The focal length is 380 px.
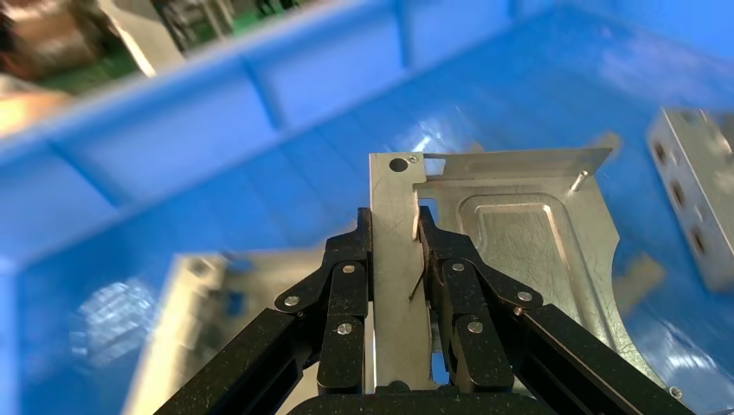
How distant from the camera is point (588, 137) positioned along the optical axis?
0.282 metres

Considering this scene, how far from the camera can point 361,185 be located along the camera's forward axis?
0.277 m

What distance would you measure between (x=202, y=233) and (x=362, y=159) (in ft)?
0.420

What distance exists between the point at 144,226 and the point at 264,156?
0.337ft

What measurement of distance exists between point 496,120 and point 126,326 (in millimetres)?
299

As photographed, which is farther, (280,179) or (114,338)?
(280,179)

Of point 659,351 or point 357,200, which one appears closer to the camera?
point 659,351

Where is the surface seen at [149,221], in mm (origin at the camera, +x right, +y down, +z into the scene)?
(-162, 7, 277)

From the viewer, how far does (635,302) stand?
208 mm

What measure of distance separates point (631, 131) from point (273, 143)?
27.7cm

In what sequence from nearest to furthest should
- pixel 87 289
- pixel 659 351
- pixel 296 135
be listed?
1. pixel 659 351
2. pixel 87 289
3. pixel 296 135

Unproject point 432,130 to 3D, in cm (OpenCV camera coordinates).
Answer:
(5.2, -6.6, 30.3)

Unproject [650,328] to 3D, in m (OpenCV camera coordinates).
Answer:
(0.151, 0.062, 0.199)

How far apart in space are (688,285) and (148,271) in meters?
0.331

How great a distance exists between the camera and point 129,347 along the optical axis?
0.223 m

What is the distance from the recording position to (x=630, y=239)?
9.08 inches

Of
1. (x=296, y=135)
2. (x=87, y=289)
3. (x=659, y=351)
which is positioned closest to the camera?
(x=659, y=351)

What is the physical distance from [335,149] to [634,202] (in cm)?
21.3

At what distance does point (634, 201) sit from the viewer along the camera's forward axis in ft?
0.805

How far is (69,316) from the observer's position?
23.9 cm

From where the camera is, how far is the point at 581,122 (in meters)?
0.291

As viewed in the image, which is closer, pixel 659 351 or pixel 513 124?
pixel 659 351

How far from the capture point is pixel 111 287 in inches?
9.77
